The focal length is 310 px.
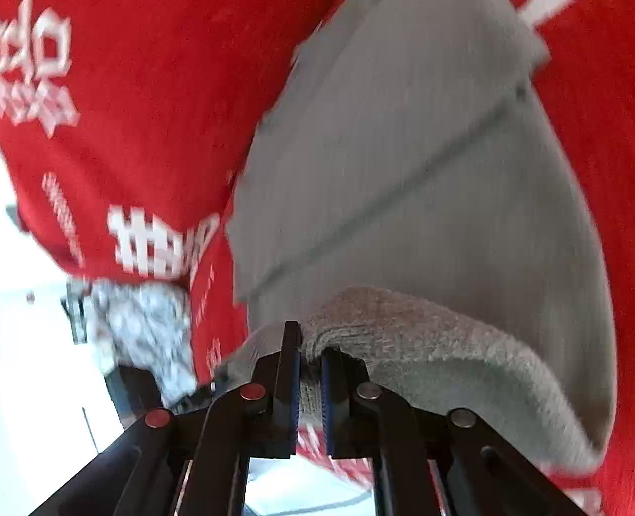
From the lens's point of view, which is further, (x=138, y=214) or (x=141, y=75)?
(x=138, y=214)

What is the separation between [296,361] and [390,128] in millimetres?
159

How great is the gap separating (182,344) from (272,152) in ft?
2.832

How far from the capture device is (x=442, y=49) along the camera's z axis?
0.143 m

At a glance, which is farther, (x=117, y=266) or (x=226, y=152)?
(x=117, y=266)

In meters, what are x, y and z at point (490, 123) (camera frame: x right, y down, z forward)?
(0.084, -0.064, 0.122)

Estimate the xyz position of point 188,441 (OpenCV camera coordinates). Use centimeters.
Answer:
(-3.4, 4.8, 6.6)

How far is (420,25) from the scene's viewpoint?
0.153 meters

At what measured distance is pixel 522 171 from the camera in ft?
0.363

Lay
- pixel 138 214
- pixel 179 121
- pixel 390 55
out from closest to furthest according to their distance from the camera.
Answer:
1. pixel 390 55
2. pixel 179 121
3. pixel 138 214

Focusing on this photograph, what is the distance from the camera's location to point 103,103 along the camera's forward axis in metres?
0.310

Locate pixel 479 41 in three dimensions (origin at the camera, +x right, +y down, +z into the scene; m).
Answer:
(0.088, -0.115, 0.119)

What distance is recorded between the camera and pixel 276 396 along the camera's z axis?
0.263ft

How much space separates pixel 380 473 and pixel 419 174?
153 millimetres

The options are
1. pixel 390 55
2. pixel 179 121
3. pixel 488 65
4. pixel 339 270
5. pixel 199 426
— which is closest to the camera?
pixel 199 426

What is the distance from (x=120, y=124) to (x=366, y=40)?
1.158 feet

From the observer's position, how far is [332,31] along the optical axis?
0.256 meters

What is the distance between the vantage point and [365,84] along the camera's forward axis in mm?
210

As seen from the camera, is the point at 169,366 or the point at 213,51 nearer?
the point at 213,51

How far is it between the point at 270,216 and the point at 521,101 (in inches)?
12.31

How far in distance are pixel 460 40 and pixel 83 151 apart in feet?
1.844

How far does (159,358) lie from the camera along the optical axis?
97.3cm

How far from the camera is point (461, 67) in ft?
0.436
